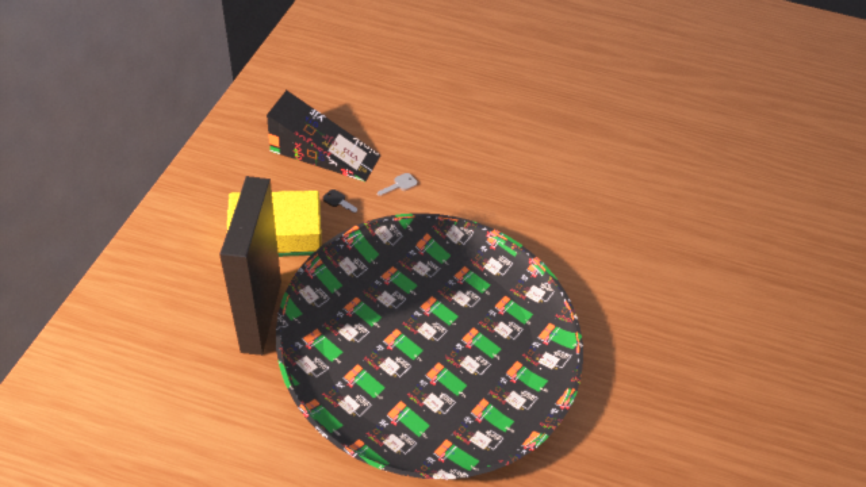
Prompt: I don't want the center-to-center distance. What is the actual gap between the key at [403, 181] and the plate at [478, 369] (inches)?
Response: 2.2 in

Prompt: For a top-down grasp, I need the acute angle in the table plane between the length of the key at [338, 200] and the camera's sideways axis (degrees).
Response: 35°

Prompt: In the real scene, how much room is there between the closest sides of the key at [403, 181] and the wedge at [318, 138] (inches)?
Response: 0.8 in

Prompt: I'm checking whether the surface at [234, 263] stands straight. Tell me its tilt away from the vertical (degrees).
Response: 1°

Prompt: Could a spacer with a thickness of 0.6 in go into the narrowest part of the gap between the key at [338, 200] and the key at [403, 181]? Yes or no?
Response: Yes

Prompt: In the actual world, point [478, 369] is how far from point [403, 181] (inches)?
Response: 9.5 in

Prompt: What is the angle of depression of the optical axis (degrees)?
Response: 50°

